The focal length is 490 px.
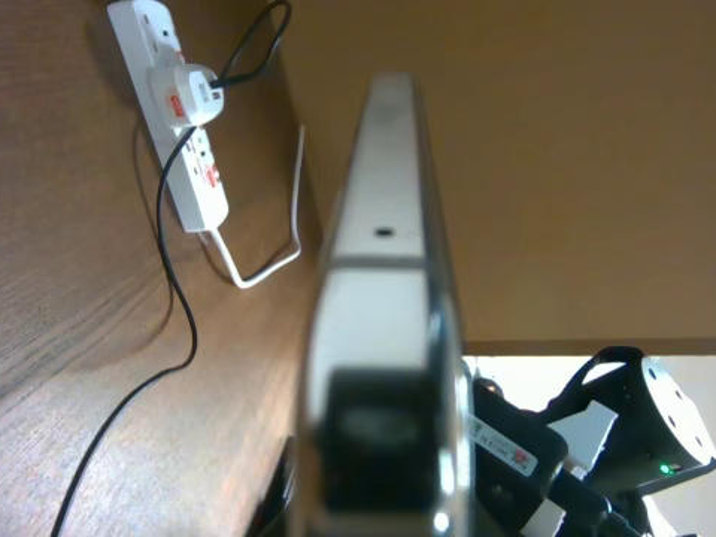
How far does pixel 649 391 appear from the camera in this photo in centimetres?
22.0

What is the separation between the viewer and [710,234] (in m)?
0.730

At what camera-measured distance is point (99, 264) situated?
0.381m

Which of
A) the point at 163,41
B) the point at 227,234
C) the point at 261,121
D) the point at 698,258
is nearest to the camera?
the point at 163,41

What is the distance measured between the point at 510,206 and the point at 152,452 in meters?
0.624

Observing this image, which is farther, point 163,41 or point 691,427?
point 163,41

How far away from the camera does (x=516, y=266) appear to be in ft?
2.743

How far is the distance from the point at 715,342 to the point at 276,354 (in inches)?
29.39

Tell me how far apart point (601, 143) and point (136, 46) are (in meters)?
0.634

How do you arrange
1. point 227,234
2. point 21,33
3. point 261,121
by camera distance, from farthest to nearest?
point 261,121 → point 227,234 → point 21,33

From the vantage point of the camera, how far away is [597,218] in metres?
0.764

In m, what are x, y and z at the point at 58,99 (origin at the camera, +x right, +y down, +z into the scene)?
(-0.212, -0.120, 0.361)

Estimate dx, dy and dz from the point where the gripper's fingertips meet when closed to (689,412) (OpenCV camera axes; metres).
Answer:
(0.171, 0.044, 0.149)

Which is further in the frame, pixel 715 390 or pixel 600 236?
pixel 715 390

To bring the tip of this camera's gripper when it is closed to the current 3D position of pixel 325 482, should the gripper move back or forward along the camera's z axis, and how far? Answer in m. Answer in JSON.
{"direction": "back", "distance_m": 0.043}

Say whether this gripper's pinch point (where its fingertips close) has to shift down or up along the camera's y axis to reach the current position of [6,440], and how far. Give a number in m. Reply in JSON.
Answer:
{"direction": "down", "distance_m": 0.067}

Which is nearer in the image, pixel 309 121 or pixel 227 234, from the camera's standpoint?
pixel 227 234

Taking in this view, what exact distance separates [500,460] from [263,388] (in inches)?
19.46

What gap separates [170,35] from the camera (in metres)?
0.460

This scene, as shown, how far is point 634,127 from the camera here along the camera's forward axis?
695mm

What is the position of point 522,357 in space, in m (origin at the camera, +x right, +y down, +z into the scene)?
(0.310, 0.167, 0.887)

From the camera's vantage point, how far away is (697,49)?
63.7cm

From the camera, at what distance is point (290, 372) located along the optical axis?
0.712 meters

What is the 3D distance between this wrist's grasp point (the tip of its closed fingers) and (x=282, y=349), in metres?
0.617

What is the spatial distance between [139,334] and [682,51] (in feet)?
2.518

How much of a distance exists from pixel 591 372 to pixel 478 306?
640mm

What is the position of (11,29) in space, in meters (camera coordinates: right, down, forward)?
(-0.223, -0.155, 0.330)
